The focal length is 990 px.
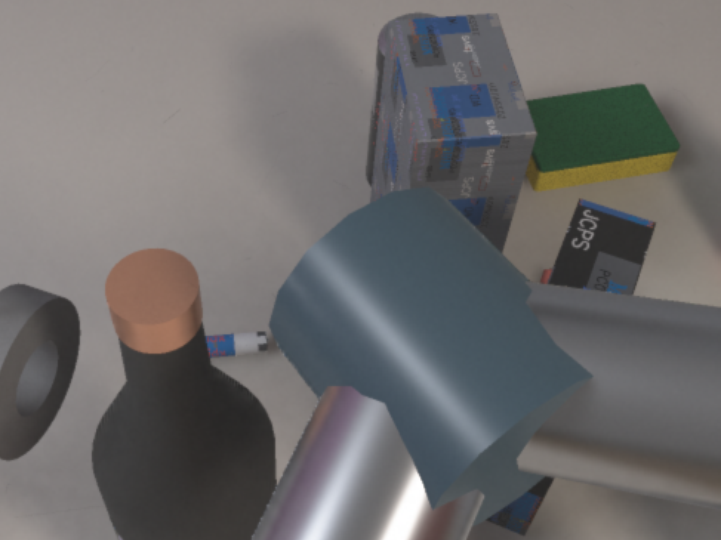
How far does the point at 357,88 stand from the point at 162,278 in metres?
0.515

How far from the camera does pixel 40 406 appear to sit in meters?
0.397

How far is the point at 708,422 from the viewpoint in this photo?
232 millimetres

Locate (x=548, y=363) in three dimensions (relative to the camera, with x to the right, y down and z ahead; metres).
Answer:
(0.044, 0.022, 0.237)

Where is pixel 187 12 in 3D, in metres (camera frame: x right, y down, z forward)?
(-0.149, -0.222, 0.846)

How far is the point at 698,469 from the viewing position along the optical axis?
237mm

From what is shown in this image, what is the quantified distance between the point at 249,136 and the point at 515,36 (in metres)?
0.246

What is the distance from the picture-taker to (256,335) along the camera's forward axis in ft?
2.096

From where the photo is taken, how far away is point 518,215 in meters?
0.730

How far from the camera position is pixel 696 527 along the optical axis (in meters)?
0.596

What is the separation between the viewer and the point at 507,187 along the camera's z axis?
56.8cm

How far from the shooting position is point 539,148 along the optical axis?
732mm
